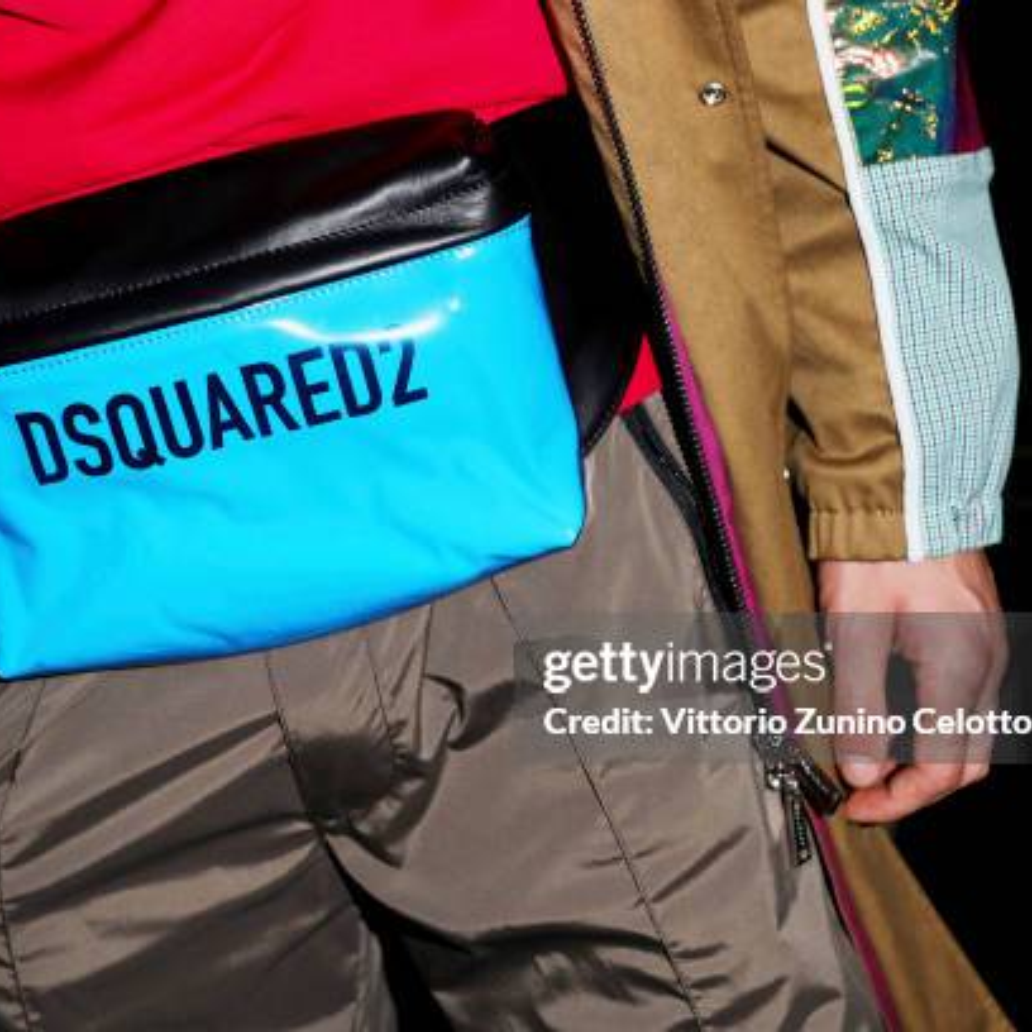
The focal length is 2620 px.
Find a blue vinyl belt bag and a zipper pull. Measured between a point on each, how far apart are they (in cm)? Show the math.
Blue vinyl belt bag: at (241, 398), depth ≈ 108.2 cm
Zipper pull: at (792, 810), depth ≈ 115.5 cm
Gap across the image ≈ 29.8 cm
Depth gap = 115.5 - 108.2 = 7.3 cm
Total distance = sqrt(gap across the image^2 + depth gap^2) = sqrt(29.8^2 + 7.3^2) = 30.7 cm
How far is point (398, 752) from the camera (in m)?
1.169
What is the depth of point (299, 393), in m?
1.081
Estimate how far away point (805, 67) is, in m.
1.099
